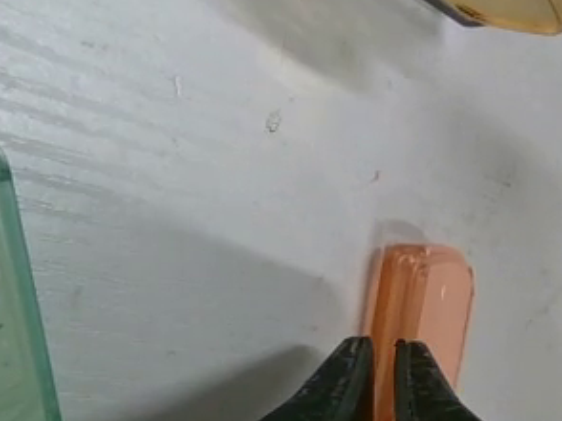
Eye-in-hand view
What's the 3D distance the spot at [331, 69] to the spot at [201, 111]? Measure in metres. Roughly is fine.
Just about 0.04 metres.
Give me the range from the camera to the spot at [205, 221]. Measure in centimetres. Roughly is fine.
Roughly 13 centimetres.
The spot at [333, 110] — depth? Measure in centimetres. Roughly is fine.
Its depth is about 16 centimetres.
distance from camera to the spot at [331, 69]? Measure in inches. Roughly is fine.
Close to 6 inches.
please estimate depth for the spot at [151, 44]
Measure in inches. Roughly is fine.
It's roughly 5 inches from the lens.
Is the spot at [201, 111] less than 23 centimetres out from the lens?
yes
